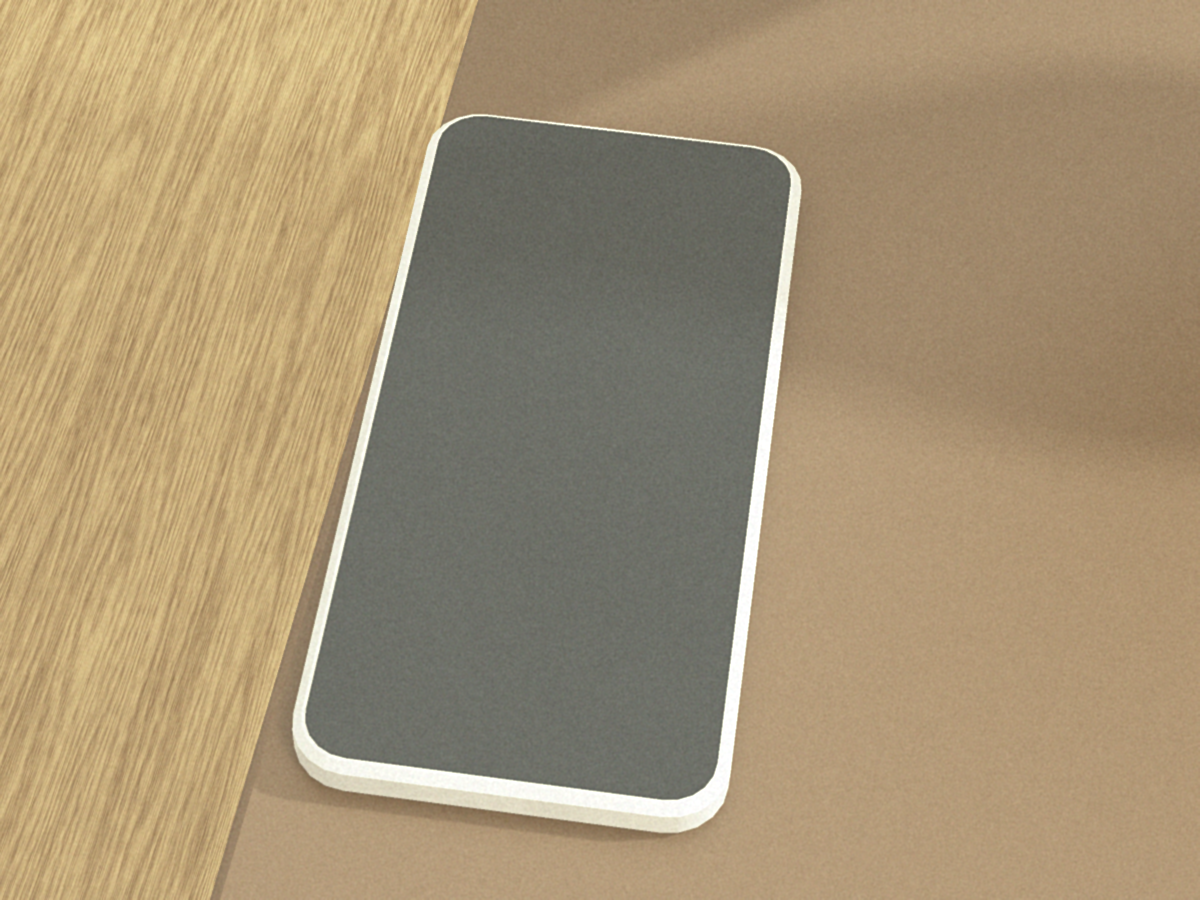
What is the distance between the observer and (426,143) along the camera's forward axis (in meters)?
1.782

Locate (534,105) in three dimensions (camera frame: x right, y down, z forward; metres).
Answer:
(-0.013, -0.066, 0.532)

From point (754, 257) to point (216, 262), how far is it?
49.12 inches

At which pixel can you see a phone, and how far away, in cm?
(559, 480), 46.8 cm

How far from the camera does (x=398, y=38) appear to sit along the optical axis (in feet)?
6.032

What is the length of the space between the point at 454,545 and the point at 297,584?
1125 mm

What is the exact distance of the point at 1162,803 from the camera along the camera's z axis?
0.443 metres

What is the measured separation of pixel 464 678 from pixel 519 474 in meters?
0.042

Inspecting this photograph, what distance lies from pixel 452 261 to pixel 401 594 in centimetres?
7.2

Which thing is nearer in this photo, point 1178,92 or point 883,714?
point 883,714

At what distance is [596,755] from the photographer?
435 millimetres

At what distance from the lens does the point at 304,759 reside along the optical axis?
43.8 centimetres

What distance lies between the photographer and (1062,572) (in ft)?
1.540

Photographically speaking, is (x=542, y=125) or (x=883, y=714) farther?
(x=542, y=125)

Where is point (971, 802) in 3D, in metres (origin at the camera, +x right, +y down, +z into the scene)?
(0.059, 0.056, 0.442)

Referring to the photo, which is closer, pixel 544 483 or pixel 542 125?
pixel 544 483

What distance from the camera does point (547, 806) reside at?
43.3cm

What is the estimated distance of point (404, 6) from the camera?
185.7 cm
